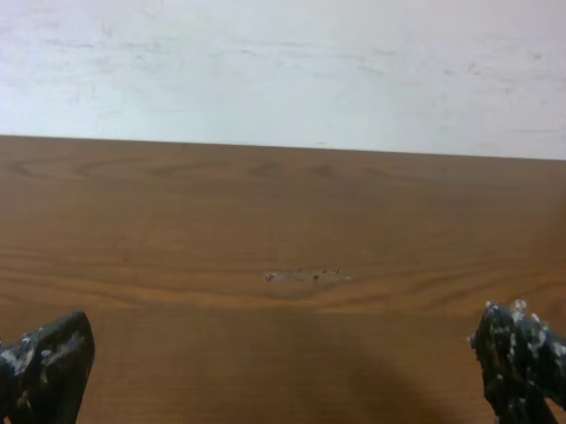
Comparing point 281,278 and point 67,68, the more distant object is point 67,68.
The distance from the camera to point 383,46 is 55 centimeters.
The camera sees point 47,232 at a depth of 39 centimeters.
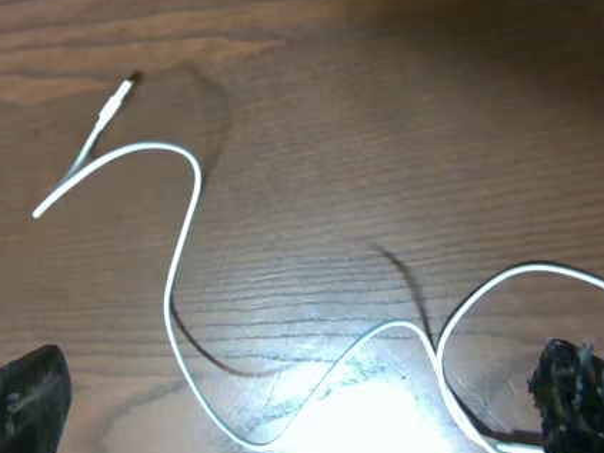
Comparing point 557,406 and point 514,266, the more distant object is point 514,266.
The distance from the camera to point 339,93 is 25 centimeters.
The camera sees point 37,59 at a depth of 27 centimeters.
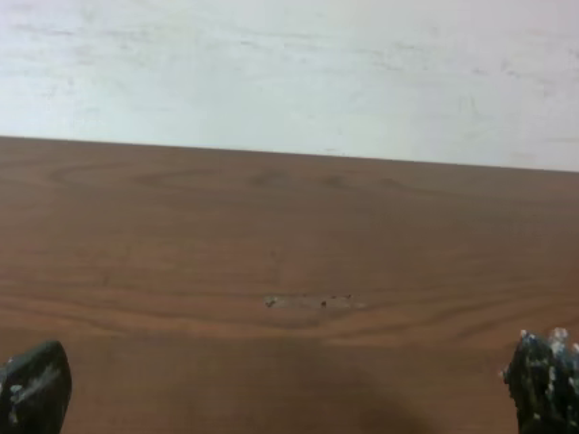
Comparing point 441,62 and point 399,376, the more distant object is point 441,62.
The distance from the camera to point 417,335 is 34 centimeters.
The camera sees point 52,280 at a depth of 35 centimeters.
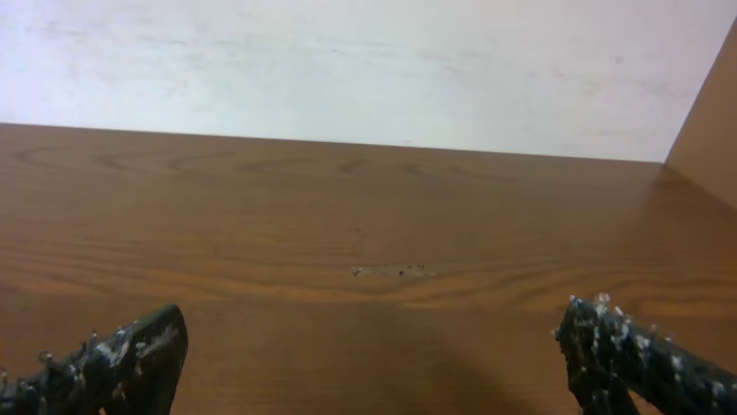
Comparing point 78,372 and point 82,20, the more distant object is point 82,20.
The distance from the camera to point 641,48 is 55 centimeters.
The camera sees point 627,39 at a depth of 55 centimeters.
